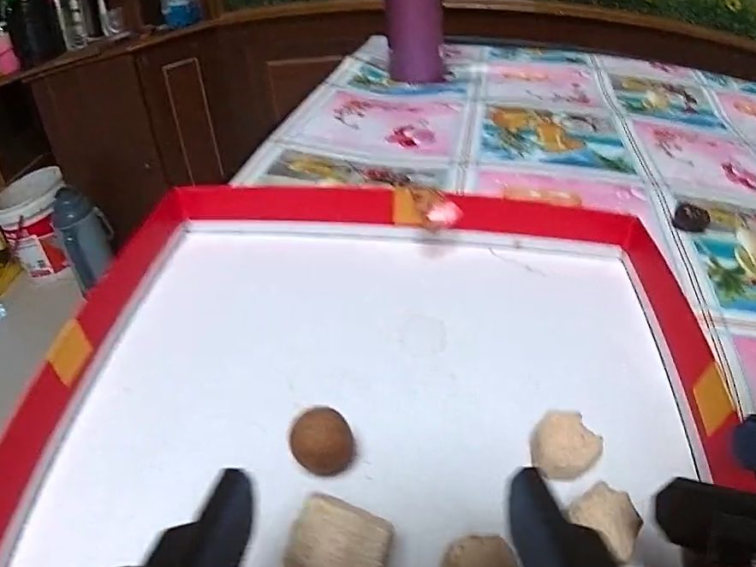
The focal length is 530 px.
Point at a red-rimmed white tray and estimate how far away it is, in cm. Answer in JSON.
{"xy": [243, 311], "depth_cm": 24.0}
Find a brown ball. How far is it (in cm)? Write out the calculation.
Location: (319, 438)
Endpoints: (306, 410), (337, 474)
Apparent size = sqrt((337 - 306)^2 + (474 - 410)^2) = 71 px
Physical size ≈ 2.3 cm
Depth = focal length * physical size / apparent size = 530 * 2.3 / 71 = 17.2 cm
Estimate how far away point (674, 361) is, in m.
0.21
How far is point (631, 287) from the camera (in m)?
0.25
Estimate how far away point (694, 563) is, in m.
0.14
